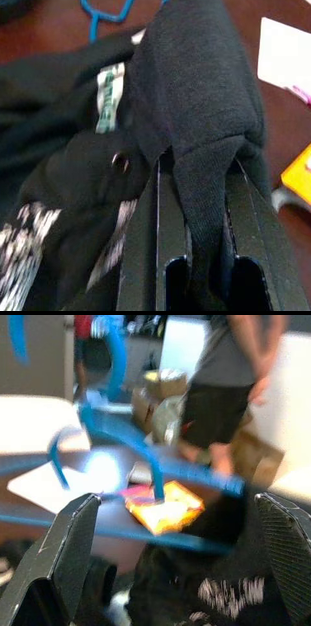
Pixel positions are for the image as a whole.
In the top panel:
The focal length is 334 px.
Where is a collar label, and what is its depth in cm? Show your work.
Location: (105, 97)
Endpoints: (96, 98), (120, 98)
Span in the image = 120 − 96 = 24 px
Actual span ≈ 1.9 cm
Depth = focal length × actual span / span in the image = 334 × 1.9 / 24 = 26.4 cm
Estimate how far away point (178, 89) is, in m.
0.087
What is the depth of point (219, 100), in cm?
7.9
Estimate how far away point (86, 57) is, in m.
0.279
